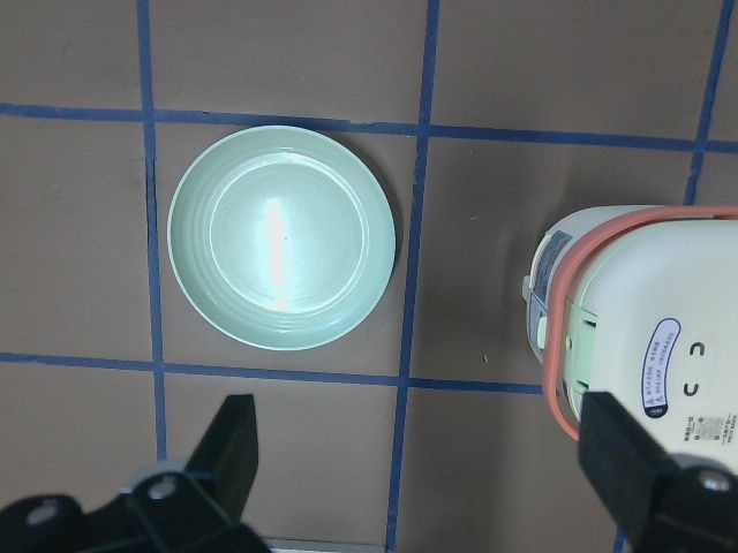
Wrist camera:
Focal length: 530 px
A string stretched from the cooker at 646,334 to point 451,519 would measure 316 millimetres.
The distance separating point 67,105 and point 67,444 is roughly 330 millimetres.
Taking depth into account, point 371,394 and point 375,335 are 60 millimetres apart.
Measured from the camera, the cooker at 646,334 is 322 millimetres away.
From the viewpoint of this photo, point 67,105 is 479 millimetres away.
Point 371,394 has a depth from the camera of 522 millimetres.
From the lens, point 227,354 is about 518 millimetres away.
